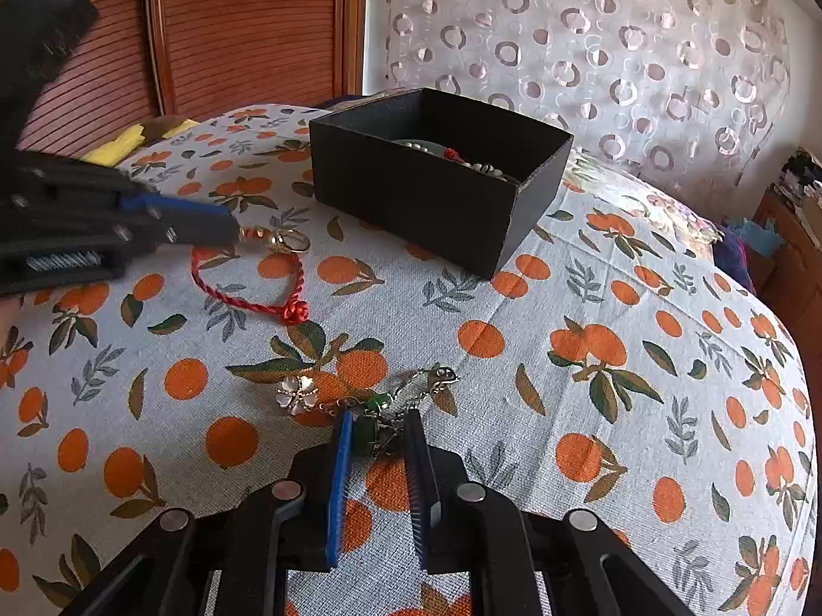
What distance separates the pale flower charm from the camera?
~134 mm
Tell me the width of the pale flower charm in the real world.
~16 mm
What distance is there between the orange-print bedspread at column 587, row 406 and the black open box at column 426, row 193?
~123 mm
